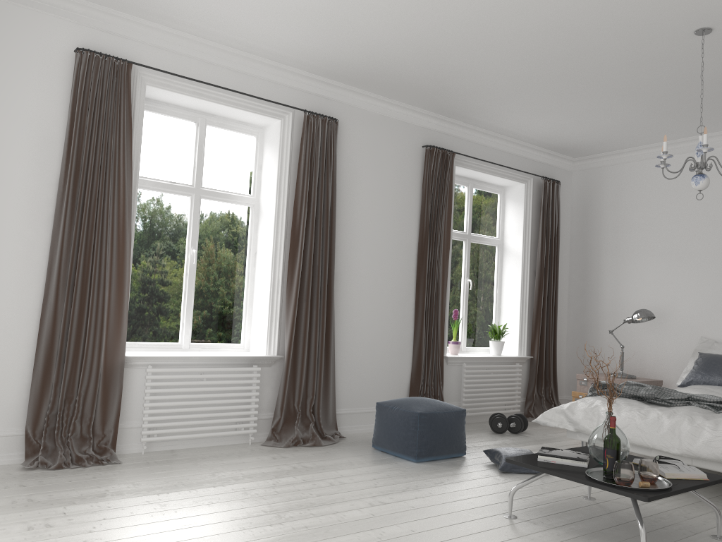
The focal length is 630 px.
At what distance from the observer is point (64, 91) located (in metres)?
4.15

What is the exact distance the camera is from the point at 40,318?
4.01 m

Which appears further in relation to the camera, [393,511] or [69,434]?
[69,434]

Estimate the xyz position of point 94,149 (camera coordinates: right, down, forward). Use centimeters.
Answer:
(-176, -81, 414)

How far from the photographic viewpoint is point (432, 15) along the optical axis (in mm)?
4101

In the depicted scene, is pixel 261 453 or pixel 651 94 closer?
pixel 261 453

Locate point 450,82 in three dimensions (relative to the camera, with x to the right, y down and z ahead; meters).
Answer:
(0.75, -1.58, 5.24)

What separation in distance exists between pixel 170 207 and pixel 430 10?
2.44 m

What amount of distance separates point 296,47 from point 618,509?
12.5ft

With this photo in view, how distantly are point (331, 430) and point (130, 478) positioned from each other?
1.87 metres

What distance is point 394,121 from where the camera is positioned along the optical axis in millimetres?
5873

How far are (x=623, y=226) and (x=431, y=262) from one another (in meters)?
2.46

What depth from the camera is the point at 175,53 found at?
4.61 metres

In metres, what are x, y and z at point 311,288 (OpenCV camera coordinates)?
(-0.41, 0.14, 5.17)

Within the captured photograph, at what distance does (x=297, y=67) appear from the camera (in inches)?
201

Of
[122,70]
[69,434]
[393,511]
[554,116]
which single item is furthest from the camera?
[554,116]

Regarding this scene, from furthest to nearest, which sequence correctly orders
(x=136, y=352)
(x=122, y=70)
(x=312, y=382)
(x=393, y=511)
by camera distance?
(x=312, y=382), (x=136, y=352), (x=122, y=70), (x=393, y=511)

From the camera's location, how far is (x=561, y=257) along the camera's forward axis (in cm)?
739

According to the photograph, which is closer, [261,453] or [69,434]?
[69,434]

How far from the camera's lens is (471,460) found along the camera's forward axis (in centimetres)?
471

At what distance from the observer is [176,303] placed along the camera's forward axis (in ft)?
16.2

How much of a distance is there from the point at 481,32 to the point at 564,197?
11.9ft

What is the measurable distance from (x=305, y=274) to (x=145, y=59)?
1.99m
